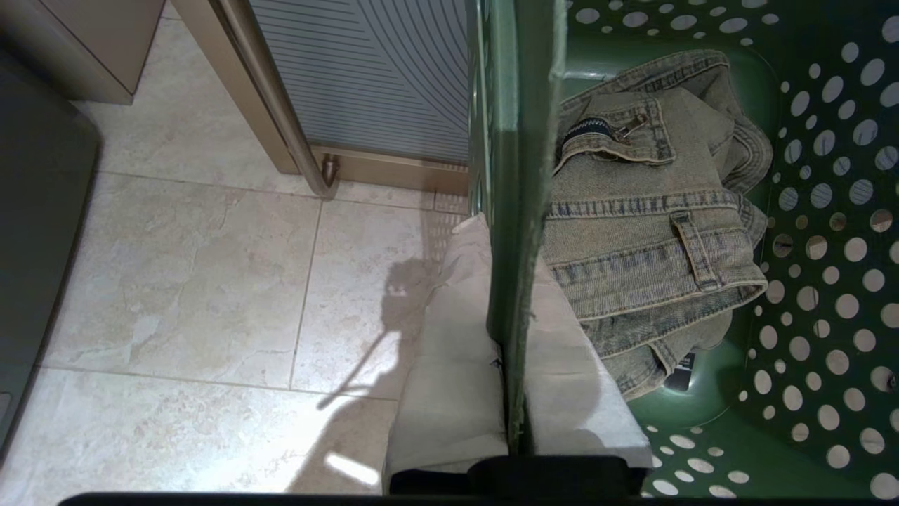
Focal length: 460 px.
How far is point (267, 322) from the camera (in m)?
0.770
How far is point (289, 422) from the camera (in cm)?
74.0
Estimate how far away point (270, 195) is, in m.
0.794
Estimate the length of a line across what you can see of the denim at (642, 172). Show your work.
Physical span ≈ 22.3 cm
Edges: (597, 85), (724, 332)
Span in pixels = √((724 - 597)² + (332 - 85)²) = 278 px
